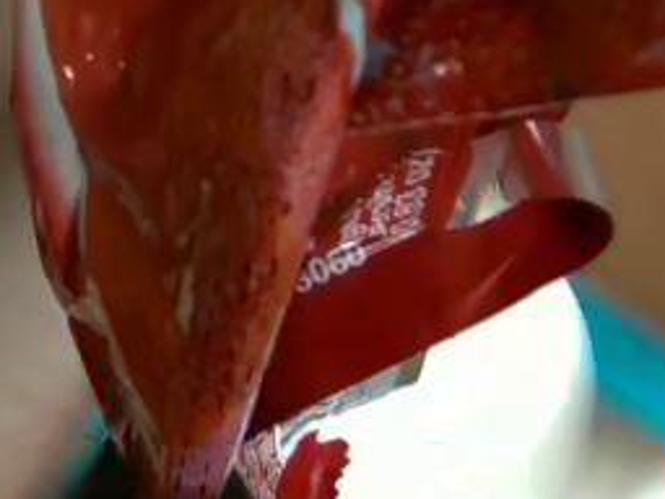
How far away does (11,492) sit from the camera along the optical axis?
0.994 feet

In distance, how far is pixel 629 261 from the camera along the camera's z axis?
39.7 cm

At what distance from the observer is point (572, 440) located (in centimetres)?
33.1

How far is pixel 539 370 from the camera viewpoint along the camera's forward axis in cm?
31.9

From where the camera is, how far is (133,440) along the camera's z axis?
0.08 metres

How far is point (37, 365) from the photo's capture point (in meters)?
0.30

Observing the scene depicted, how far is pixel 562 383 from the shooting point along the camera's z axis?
325 millimetres

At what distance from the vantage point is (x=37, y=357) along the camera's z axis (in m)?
0.30

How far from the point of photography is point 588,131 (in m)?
0.38
